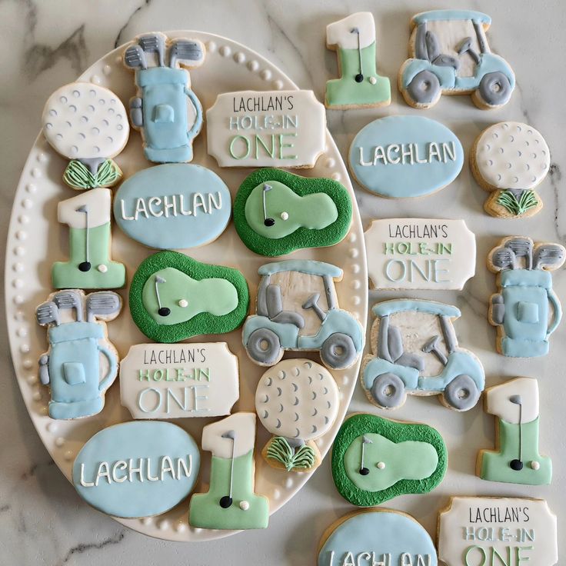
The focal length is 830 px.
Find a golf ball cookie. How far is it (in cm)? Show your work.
Pixel: (296, 412)
Edges: (291, 471), (301, 359)
Size in pixels = √((301 - 291)² + (471 - 359)²) = 112 px
True size ≈ 7.8 cm
Depth = focal length · true size / size in pixels = 830 · 7.8 / 112 = 57.8 cm
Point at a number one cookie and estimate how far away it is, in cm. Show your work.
Pixel: (230, 478)
Edges: (228, 529), (234, 414)
Size in pixels = √((234 - 228)² + (529 - 414)²) = 115 px
True size ≈ 8.0 cm
Depth = focal length · true size / size in pixels = 830 · 8.0 / 115 = 57.7 cm
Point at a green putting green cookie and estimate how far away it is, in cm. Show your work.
Pixel: (291, 212)
Edges: (234, 212), (351, 212)
Size in pixels = 351 - 234 = 117 px
True size ≈ 8.2 cm
Depth = focal length · true size / size in pixels = 830 · 8.2 / 117 = 58.2 cm
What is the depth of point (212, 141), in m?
0.590
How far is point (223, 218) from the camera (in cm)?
58.3
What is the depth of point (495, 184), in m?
0.600
